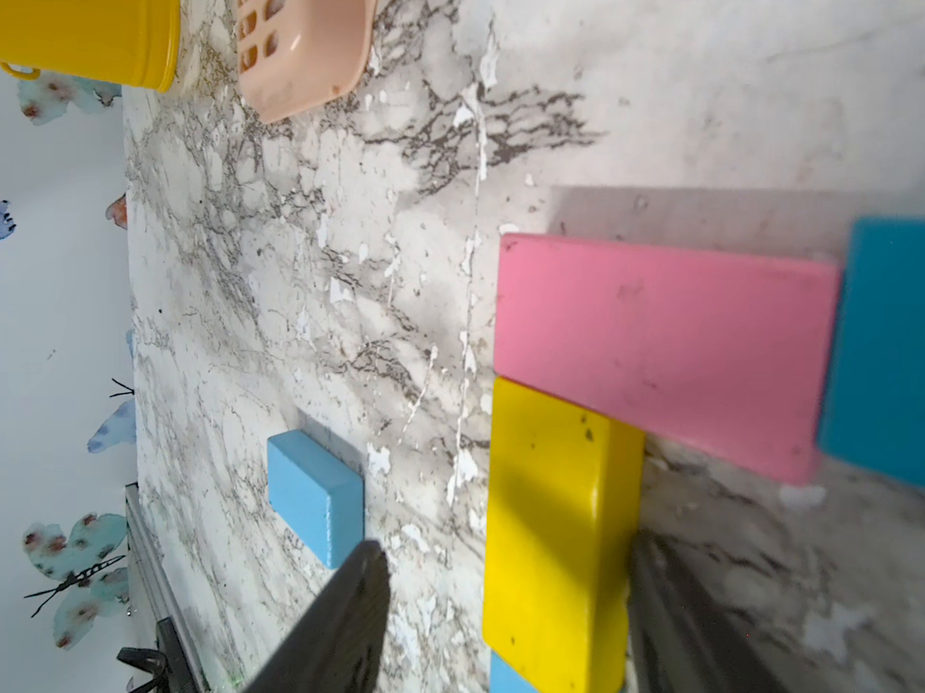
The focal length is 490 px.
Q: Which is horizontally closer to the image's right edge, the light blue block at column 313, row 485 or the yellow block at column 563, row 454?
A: The yellow block.
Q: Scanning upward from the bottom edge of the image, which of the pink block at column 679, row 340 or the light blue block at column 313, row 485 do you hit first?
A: The light blue block.
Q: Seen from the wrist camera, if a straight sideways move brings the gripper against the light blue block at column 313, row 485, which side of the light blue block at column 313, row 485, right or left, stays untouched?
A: Left.
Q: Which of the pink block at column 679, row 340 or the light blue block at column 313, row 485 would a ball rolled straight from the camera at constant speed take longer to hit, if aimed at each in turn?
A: The light blue block.
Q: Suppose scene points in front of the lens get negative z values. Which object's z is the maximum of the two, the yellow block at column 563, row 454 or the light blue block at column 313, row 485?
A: The yellow block.
